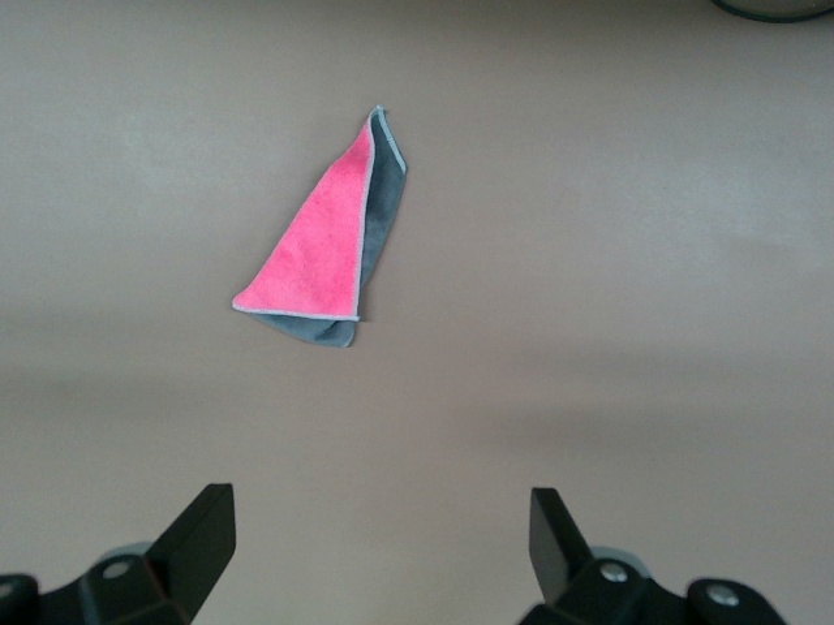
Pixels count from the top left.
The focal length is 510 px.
In gripper-forward terms, how far away is the towel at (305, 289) from the tips? Measure in centimetres. Approx. 38.7 cm
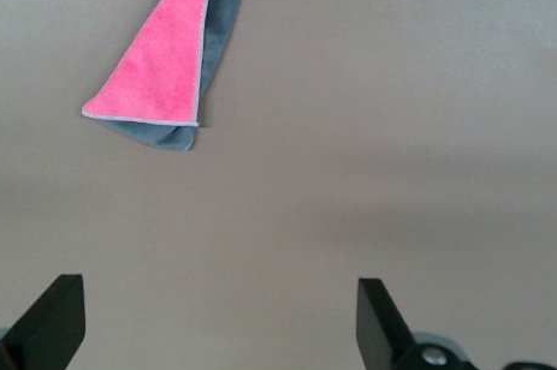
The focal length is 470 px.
In gripper-forward terms, how far away is the towel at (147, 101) from the tips? Measure in centimetres. Approx. 38.8 cm
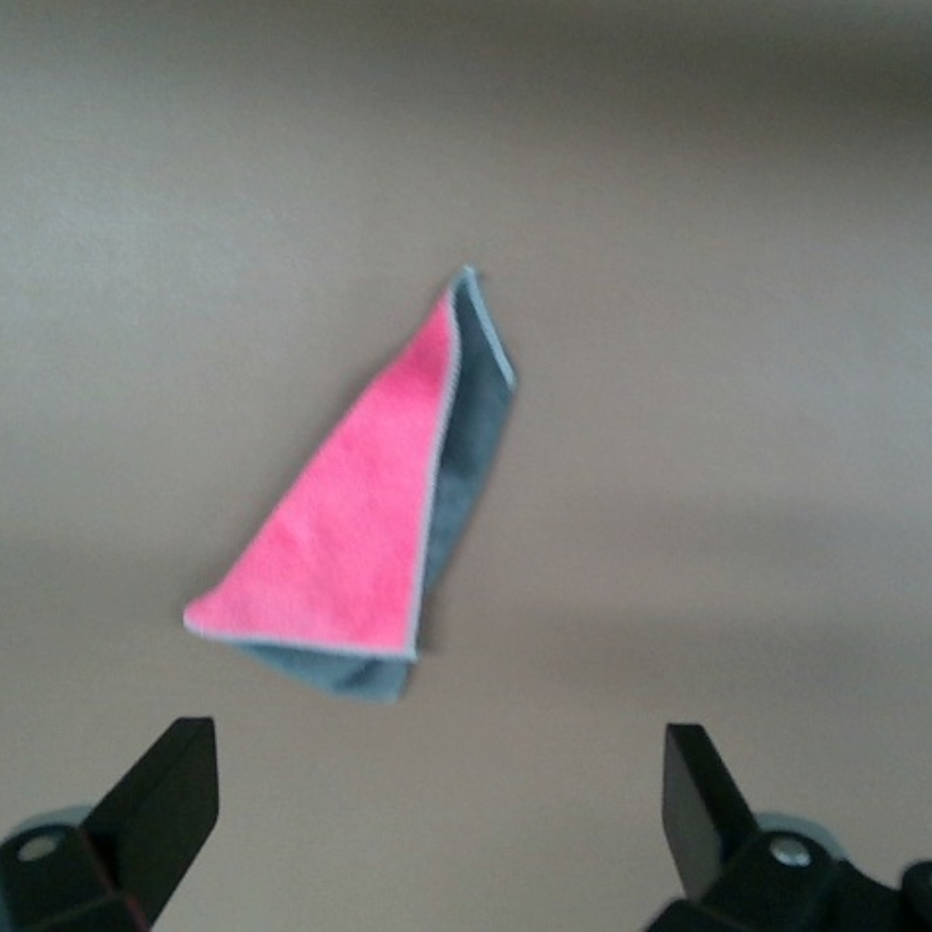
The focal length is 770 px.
In gripper-forward terms, how far away is the towel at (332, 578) from the tips? Measure in centimetres. Approx. 27.3 cm
